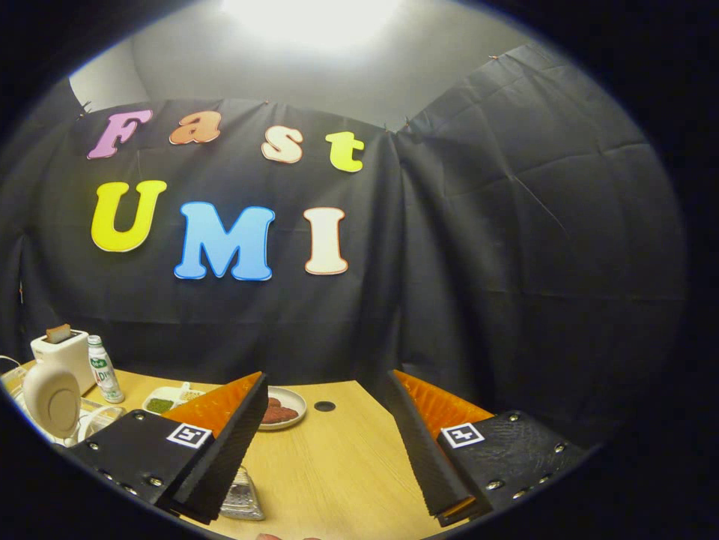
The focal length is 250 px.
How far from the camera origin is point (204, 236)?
70.2cm

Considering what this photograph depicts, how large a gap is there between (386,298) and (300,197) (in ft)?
1.845

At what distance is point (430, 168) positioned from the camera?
0.939 metres

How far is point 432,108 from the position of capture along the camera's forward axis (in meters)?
0.880

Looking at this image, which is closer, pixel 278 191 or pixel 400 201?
pixel 278 191

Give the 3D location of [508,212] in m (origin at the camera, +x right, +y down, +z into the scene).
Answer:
(0.460, -0.203, 0.635)

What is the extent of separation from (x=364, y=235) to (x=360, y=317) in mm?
368

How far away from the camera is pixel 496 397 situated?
60.3 centimetres

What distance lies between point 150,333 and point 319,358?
605 mm

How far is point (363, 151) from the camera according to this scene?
1.089 meters

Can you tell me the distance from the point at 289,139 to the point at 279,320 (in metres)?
0.873

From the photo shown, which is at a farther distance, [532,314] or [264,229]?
[264,229]

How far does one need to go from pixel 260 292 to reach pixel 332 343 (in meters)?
0.326

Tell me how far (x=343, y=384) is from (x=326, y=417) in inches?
8.56

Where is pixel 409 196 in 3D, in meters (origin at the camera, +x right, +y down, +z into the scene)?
(0.232, -0.384, 1.058)

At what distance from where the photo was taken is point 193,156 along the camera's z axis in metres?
0.700

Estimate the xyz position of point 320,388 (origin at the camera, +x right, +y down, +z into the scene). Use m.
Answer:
(-0.109, 0.403, 0.646)

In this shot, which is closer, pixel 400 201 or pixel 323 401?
pixel 323 401

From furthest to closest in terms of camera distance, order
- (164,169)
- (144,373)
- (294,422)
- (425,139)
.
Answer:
(425,139) > (164,169) > (144,373) > (294,422)

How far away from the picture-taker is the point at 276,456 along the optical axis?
28.8 centimetres

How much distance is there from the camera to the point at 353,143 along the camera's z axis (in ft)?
3.518

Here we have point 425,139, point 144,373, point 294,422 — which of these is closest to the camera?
point 294,422

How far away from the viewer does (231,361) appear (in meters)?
0.680
